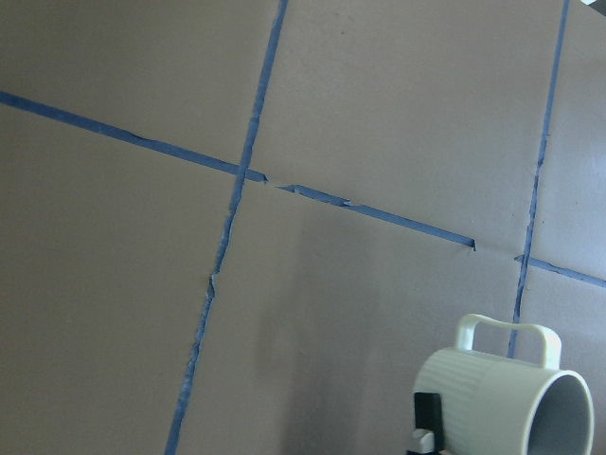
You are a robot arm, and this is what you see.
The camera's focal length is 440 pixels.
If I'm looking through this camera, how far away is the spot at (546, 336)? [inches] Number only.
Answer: 12.8
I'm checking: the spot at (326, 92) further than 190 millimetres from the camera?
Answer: yes
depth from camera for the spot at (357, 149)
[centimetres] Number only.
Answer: 49.2
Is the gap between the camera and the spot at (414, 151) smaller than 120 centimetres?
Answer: yes
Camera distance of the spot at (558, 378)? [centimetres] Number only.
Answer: 30.8
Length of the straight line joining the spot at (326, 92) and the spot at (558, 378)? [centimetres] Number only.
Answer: 34.4
